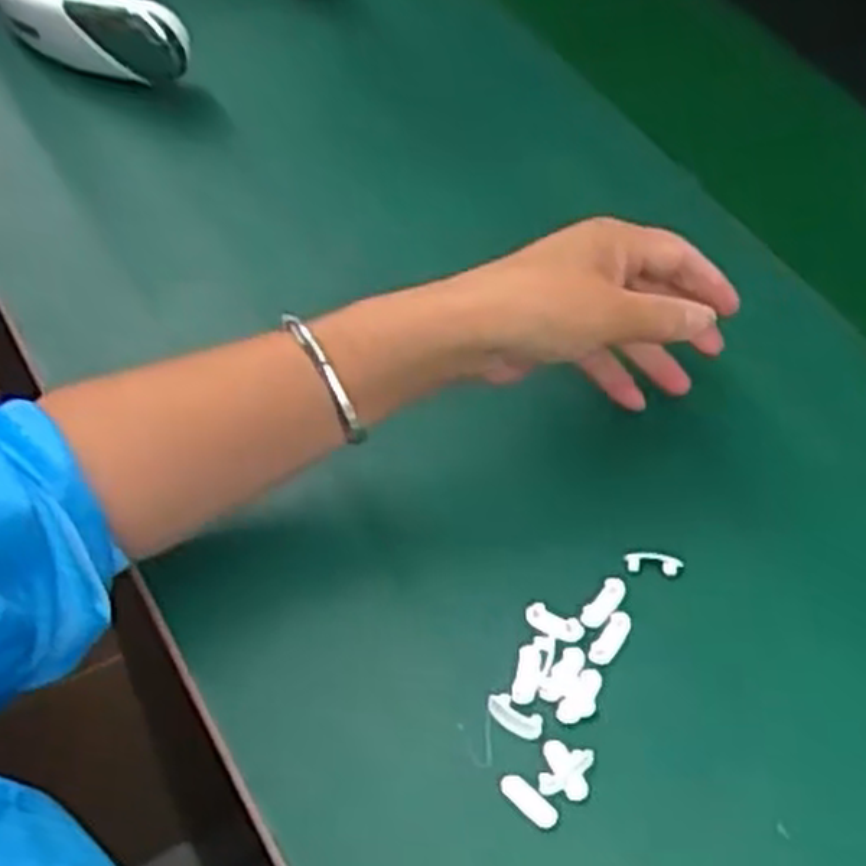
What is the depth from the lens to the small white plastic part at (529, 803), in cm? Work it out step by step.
Edges: (503, 776), (554, 827)
Actual span parallel to the image plane ≈ 3.0 cm
Apparent span = √((554 - 503)² + (827 - 776)²) = 72 px
Focal length ≈ 1150 px
Distance = focal length · actual span / apparent span = 1150 · 3.0 / 72 = 47.9 cm
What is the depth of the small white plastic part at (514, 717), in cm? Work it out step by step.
Edges: (488, 699), (541, 735)
Actual span parallel to the image plane ≈ 2.8 cm
Apparent span = √((541 - 488)² + (735 - 699)²) = 64 px
Distance = focal length · actual span / apparent span = 1150 · 2.8 / 64 = 50.3 cm
